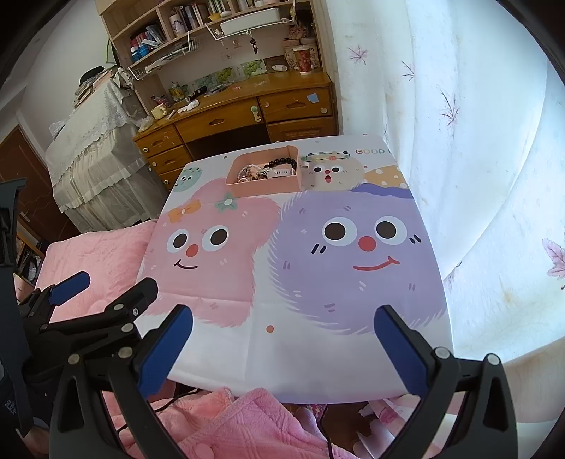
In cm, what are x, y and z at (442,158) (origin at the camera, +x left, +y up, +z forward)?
(-24.0, 12.8, 24.2)

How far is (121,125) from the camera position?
959 mm

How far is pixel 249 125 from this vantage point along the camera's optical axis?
0.986m

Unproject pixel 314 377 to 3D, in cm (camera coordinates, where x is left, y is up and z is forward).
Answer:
(-4.5, -20.0, 27.5)

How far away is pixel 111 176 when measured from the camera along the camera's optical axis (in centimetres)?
110.8

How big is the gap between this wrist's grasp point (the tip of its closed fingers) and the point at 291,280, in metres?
0.242

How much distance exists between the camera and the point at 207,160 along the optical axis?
665 millimetres

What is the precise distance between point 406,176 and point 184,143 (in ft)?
3.764

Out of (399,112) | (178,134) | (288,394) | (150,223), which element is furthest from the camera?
(178,134)

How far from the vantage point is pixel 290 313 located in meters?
0.339

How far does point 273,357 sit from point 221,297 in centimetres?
14.6

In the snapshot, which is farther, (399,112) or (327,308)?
(399,112)

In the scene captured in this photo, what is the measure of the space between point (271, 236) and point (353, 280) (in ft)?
0.595

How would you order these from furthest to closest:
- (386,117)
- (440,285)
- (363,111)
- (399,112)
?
(363,111), (386,117), (399,112), (440,285)

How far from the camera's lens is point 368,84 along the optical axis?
1.548 feet

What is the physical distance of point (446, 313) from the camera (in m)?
0.270

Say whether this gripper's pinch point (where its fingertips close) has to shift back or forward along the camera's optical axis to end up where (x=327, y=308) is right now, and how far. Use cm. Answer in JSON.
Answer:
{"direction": "forward", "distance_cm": 20.0}

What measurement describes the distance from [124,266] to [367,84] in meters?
1.043

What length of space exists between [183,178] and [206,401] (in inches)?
25.52

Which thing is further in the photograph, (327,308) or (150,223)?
(150,223)

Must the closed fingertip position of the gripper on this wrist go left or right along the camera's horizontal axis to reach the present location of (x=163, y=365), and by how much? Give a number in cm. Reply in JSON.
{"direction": "left", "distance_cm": 5.4}

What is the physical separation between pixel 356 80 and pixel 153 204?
4.866 feet

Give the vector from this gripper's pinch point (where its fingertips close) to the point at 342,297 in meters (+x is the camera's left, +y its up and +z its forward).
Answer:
(-0.094, -0.052, 0.204)

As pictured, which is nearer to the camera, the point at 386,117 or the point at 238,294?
the point at 238,294

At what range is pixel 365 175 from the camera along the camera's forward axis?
1.540 ft

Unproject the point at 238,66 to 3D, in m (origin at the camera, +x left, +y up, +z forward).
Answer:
(0.301, 1.188, 1.074)

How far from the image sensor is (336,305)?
328 mm
